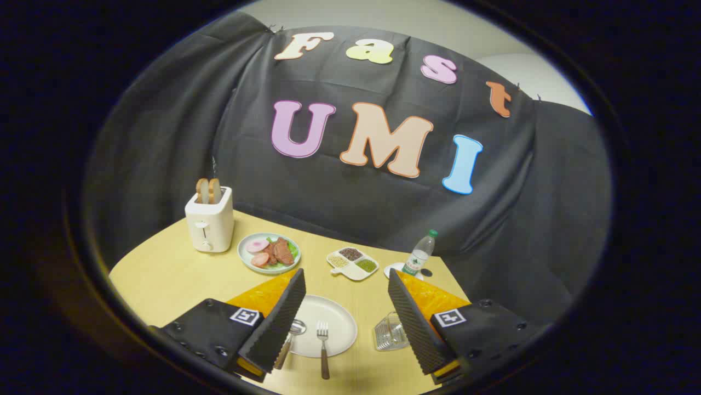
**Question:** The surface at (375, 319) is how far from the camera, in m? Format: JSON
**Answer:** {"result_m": 0.373}

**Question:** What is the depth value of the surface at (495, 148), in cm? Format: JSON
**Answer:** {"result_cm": 69.9}

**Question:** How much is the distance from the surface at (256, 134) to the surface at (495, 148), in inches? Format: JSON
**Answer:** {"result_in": 49.0}

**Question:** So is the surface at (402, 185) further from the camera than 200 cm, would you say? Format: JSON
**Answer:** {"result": false}

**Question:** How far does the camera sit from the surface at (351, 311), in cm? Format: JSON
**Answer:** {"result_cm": 38.3}

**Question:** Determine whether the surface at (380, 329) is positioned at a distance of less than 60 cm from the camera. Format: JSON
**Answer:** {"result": true}

